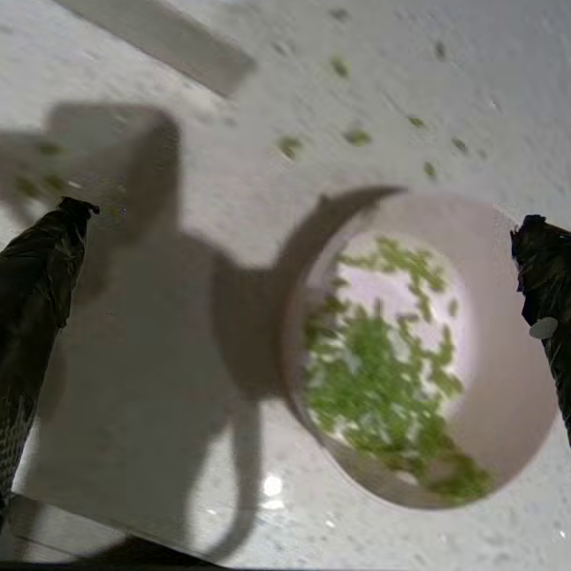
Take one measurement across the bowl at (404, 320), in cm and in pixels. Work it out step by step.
Real size ~ 12.4 cm
Edges: (376, 201), (449, 507)
Size in the image = sqrt((449 - 376)**2 + (507 - 201)**2) = 315 px
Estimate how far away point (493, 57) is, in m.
0.293
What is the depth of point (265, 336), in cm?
24.5
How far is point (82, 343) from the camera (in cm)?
22.0
